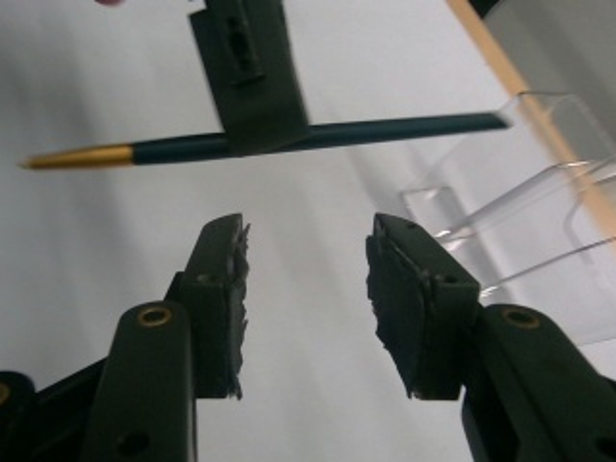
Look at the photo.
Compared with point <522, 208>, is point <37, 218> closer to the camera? Yes.
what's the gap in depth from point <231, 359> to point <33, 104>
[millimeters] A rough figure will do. 125
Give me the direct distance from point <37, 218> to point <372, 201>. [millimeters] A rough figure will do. 200
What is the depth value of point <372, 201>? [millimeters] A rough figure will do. 290
